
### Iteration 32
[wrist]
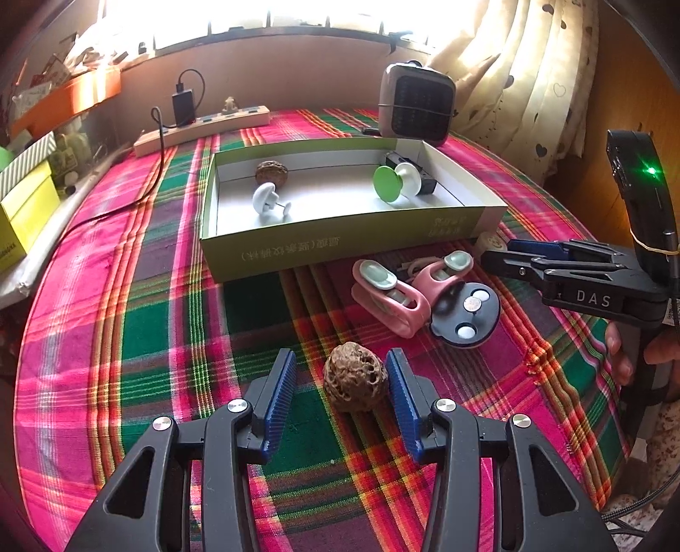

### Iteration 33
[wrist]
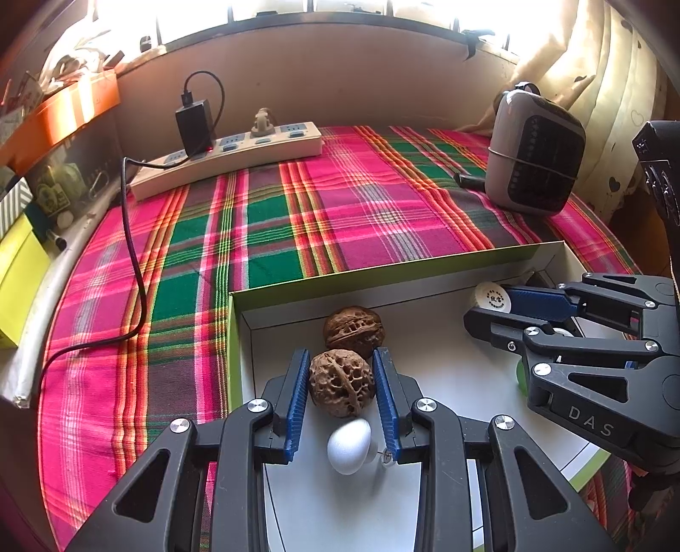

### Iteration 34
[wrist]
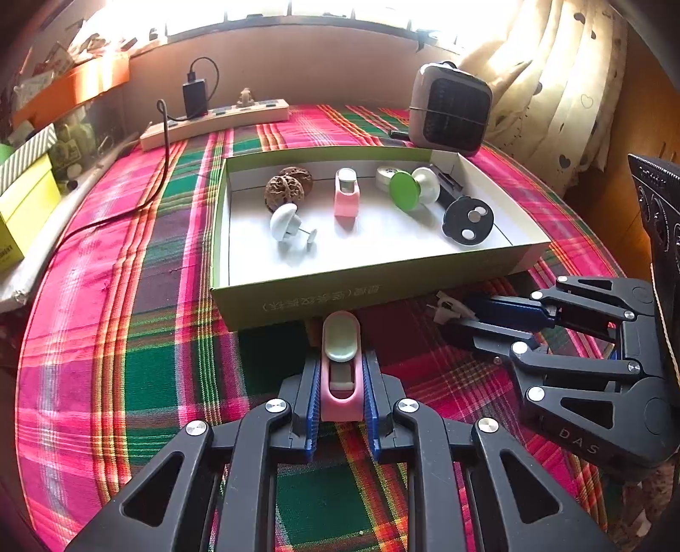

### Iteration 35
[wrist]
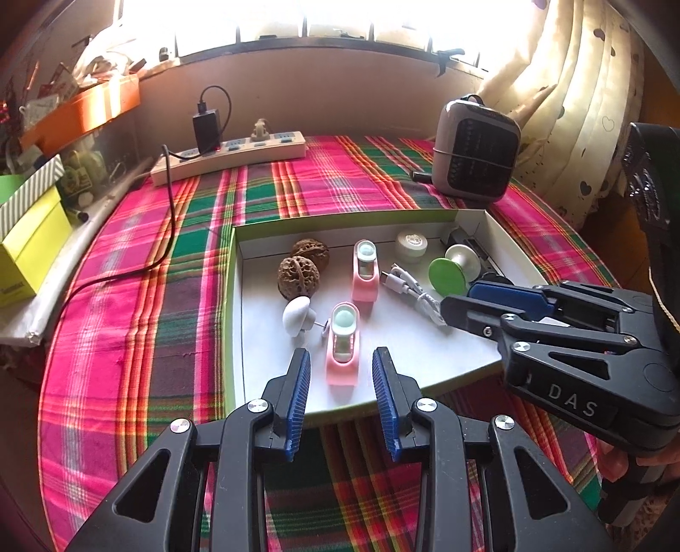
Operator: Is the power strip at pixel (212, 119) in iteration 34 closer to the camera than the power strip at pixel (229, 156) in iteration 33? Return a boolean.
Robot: False
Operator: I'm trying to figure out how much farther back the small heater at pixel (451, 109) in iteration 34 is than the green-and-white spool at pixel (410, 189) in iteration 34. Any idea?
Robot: 69 millimetres
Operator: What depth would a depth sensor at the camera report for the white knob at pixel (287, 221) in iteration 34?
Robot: 155 millimetres
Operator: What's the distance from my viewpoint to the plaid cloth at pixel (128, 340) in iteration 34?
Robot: 117 millimetres
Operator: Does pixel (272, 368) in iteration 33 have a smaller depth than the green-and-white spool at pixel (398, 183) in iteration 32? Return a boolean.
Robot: True
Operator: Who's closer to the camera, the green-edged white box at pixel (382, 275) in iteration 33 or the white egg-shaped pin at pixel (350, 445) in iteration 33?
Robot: The white egg-shaped pin
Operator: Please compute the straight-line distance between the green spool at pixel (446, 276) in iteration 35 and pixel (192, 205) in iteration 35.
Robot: 286 millimetres
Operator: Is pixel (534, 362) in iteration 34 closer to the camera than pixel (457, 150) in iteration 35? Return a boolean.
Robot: True
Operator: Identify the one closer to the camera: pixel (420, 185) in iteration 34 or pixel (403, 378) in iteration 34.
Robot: Pixel (403, 378) in iteration 34
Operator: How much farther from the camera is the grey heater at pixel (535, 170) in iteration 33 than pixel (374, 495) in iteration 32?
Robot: 95 millimetres
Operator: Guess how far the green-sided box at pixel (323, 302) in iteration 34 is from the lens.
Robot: 129 millimetres
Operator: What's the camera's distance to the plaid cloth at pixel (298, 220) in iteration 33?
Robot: 204 millimetres
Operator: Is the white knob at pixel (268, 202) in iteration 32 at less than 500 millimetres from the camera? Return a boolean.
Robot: True
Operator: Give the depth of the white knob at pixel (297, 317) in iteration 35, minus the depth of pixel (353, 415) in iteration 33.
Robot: 51 millimetres
